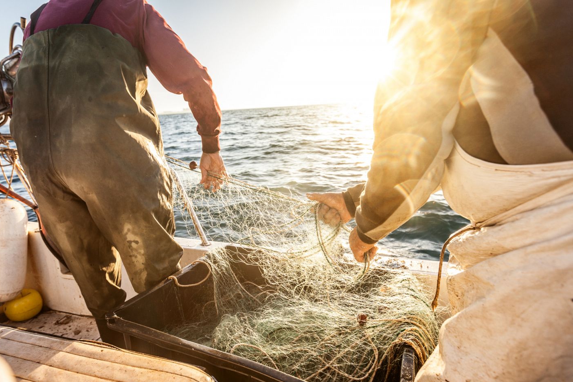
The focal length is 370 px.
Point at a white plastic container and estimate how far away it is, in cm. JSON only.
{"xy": [1, 250], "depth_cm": 177.8}
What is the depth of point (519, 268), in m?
0.711
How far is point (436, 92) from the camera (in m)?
0.776
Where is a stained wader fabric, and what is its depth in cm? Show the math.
Pixel: (97, 159)
Opposite edges: (62, 27), (104, 332)
Size in the image = sqrt((104 - 62)^2 + (332 - 27)^2) = 308 px
True size ≈ 94.4 cm
Distance from the camera = focal length * true size / size in the image = 370 * 94.4 / 308 = 113.4 cm
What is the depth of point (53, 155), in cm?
110.3
